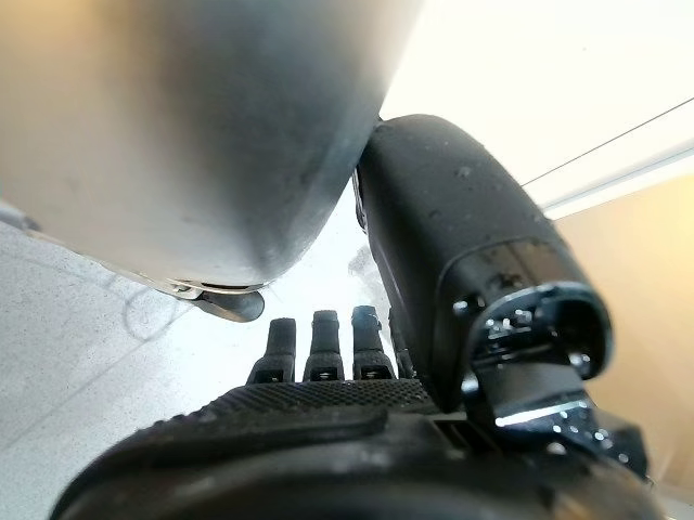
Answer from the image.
the spot at <294, 308> depth (inches): 29
lens-to-spot at <245, 355> distance (inches): 29
straight-line distance the spot at <534, 183> to the spot at <294, 308> (inches): 19
the spot at <532, 184> distance from viewpoint (inches): 24
depth to the spot at <534, 183> (inches): 24
the spot at <532, 184>–the spot at <245, 355> distance (inches): 24
